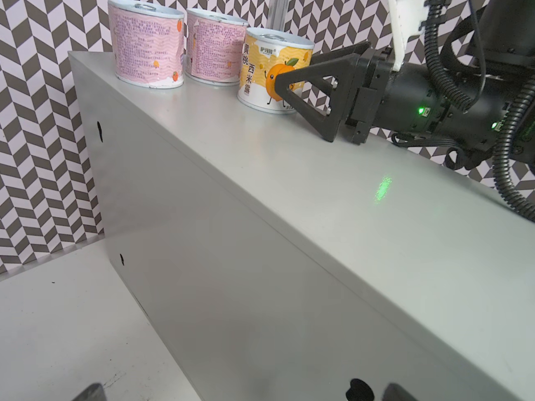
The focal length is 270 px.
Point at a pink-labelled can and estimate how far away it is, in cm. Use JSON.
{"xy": [147, 26], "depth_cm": 26.5}
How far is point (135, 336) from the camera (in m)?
0.46
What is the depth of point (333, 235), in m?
0.16
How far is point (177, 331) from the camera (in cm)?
38.4
